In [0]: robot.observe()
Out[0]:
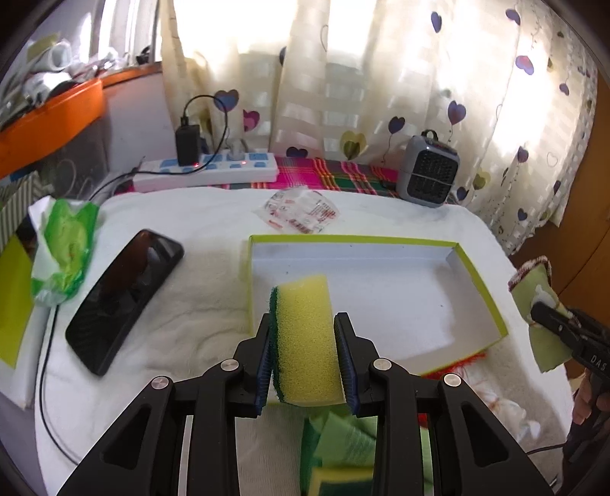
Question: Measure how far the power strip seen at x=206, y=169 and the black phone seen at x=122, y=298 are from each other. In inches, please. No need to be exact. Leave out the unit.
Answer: 10

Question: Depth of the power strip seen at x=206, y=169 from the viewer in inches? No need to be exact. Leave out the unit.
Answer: 13

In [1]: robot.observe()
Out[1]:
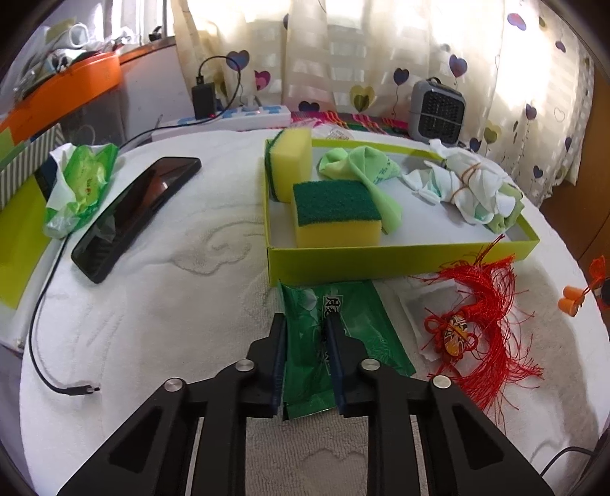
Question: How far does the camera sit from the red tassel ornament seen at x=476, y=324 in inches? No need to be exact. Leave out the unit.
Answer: 5

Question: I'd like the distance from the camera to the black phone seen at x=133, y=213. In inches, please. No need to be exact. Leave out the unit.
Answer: 7

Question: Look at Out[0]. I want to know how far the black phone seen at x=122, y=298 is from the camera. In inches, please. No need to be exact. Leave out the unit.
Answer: 7

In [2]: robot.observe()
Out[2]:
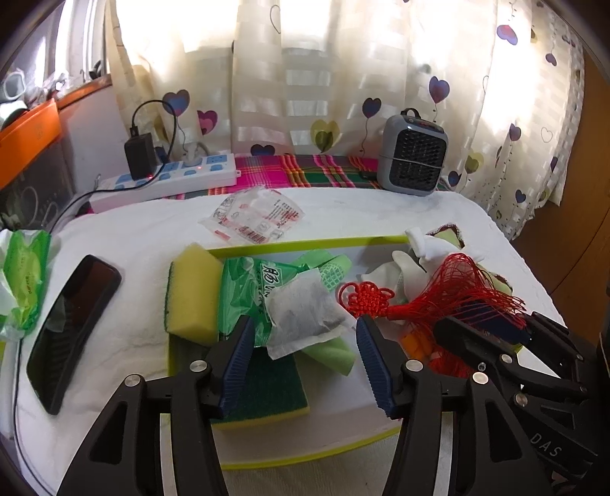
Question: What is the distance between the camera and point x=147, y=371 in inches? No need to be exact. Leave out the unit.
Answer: 5

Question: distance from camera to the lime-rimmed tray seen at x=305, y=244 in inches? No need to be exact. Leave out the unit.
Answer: 8

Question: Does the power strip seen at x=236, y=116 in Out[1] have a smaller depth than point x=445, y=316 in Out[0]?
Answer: no

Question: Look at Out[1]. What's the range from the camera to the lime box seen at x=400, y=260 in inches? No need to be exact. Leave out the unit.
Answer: 5

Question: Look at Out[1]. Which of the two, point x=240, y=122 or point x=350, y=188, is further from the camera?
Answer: point x=240, y=122

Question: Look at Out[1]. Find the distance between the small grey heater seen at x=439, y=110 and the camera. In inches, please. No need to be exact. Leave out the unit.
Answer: 13

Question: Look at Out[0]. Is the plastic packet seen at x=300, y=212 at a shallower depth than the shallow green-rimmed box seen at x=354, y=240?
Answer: no

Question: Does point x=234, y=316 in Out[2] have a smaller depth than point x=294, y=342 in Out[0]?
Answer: no

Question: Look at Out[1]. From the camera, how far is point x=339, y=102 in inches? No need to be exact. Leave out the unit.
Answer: 17

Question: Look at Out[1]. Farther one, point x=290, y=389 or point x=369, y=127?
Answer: point x=369, y=127

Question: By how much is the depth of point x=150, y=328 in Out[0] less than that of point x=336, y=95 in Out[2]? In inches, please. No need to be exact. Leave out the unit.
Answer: 7

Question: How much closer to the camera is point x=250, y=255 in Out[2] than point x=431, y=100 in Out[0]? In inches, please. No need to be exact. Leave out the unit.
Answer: 8

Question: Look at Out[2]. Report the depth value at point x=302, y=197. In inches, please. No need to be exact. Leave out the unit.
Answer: 12

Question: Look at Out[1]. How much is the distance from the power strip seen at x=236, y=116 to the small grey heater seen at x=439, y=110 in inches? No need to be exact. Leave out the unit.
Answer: 15

